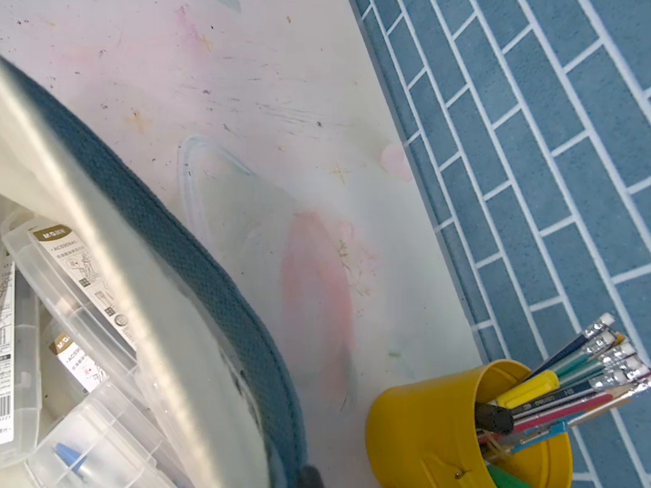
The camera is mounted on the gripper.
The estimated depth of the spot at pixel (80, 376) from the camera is 23.0cm.
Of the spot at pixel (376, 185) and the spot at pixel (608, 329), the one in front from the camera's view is the spot at pixel (608, 329).
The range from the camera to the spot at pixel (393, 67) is 64.9cm.
